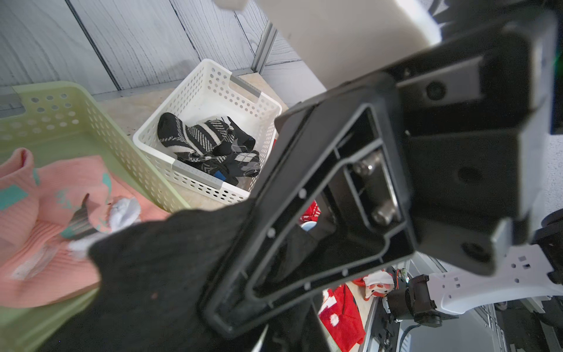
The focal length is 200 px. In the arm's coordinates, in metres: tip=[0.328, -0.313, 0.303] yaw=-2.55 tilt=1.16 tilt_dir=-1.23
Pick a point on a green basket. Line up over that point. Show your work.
Green basket: pixel (61, 100)
Going straight down, the gripper lands at: (288, 297)
Gap right in the image ≈ -0.257 m
Gap up in the image ≈ 0.249 m
Image right, in the arm's axes = (cos(yaw), sin(yaw)) = (cos(-2.55), sin(-2.55)) = (-0.830, -0.558)
Image up, in the arm's axes = (-sin(yaw), cos(yaw)) = (0.558, -0.830)
Move = gap right × image right + gap up × image up = -0.257 × (-0.830, -0.558) + 0.249 × (0.558, -0.830) = (0.352, -0.063) m
Goal = tip + move = (0.328, -0.313) + (0.352, -0.063) = (0.680, -0.376) m
Distance to move = √(0.352² + (-0.063)²) = 0.358 m
Lined up before moving (within 0.02 m)? 0.358 ≥ 0.02, so no
